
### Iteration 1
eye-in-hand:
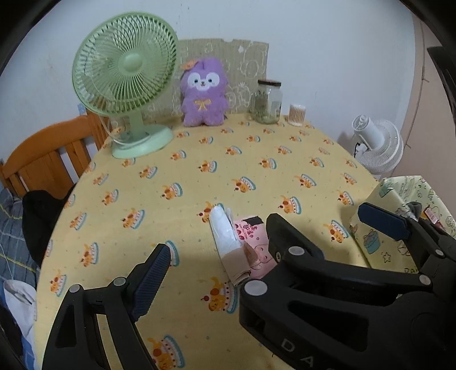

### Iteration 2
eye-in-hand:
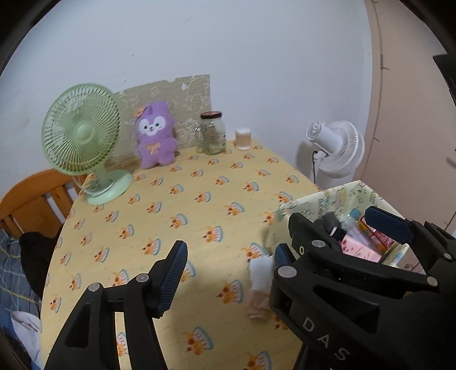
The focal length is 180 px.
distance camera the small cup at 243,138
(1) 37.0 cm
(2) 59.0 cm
2

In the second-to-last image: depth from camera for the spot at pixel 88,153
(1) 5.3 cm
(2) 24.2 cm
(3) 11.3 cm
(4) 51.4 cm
4

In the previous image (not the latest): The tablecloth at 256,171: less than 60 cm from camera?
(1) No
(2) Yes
2

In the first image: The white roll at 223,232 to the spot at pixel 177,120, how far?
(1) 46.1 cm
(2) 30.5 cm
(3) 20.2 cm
1

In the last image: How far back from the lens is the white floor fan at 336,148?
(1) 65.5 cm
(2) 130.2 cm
1

